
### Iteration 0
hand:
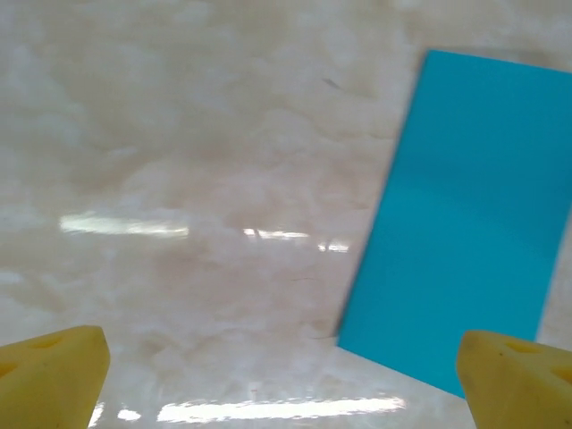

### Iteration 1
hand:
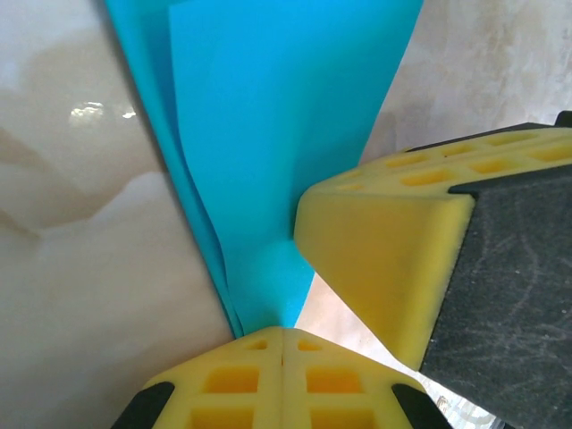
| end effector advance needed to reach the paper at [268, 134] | 7 millimeters. |
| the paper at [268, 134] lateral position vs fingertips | Left by 3 millimeters. |
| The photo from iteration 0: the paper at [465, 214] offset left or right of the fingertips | Right by 119 millimeters. |
